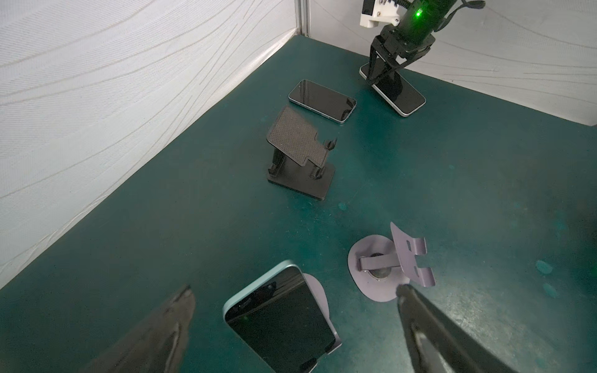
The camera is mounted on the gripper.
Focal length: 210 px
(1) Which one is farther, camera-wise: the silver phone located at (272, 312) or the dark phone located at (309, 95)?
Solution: The dark phone
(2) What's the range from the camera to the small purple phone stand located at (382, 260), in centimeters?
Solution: About 28.5 centimeters
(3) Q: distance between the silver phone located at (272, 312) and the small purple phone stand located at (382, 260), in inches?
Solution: About 6.8 inches
